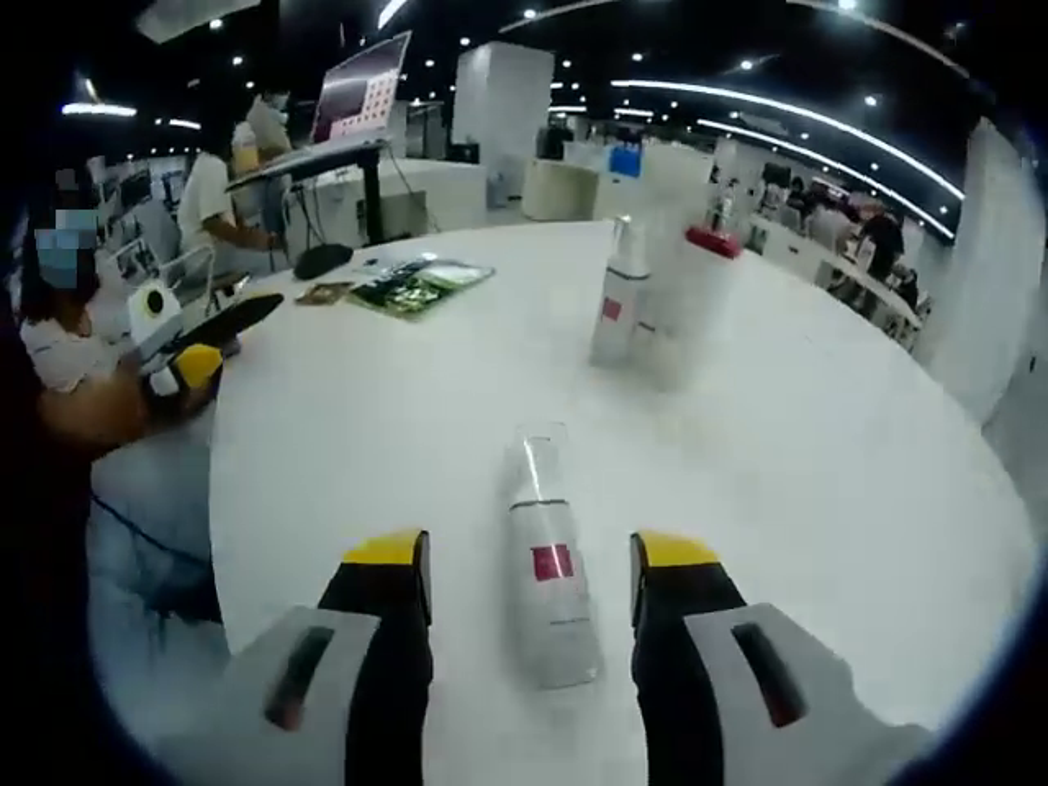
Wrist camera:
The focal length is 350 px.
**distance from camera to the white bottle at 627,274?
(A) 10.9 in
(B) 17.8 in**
A

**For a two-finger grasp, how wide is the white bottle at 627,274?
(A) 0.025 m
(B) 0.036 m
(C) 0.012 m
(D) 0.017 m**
B

